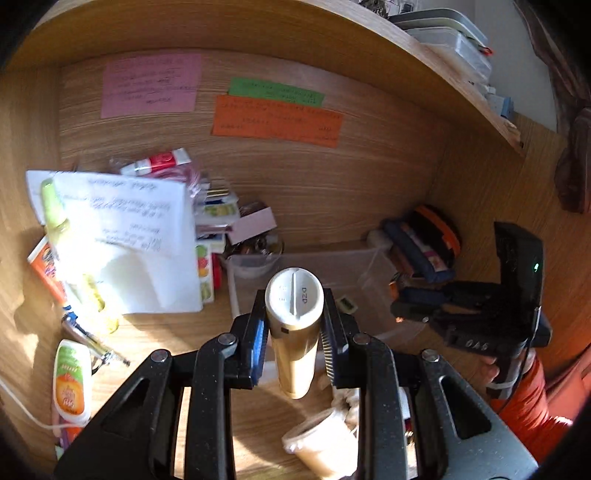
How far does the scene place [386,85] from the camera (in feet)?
0.845

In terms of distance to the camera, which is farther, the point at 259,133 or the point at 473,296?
the point at 259,133

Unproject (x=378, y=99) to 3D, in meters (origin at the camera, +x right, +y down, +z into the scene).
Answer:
(0.141, -0.254, 0.316)

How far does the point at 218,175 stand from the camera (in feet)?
0.982

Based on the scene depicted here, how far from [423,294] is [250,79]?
0.322 metres

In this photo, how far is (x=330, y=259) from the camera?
341 mm

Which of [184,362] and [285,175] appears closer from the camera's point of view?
[184,362]

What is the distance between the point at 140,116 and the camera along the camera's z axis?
195mm

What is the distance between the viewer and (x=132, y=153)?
217mm

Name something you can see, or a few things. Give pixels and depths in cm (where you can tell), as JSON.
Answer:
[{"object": "white cap", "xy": [294, 325], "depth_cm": 9.2}, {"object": "clear plastic bin", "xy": [373, 266]}]

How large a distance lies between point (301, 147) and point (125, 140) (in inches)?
9.94

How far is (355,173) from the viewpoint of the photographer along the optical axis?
0.403 meters

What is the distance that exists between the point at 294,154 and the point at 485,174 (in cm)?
40.3

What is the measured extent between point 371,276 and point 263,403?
0.896ft

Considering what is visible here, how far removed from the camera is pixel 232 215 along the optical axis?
25.3 centimetres

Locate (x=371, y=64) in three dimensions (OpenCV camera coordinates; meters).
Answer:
(0.078, -0.189, 0.171)

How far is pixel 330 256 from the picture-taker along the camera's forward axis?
0.335m

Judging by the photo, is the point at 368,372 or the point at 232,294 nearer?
the point at 368,372
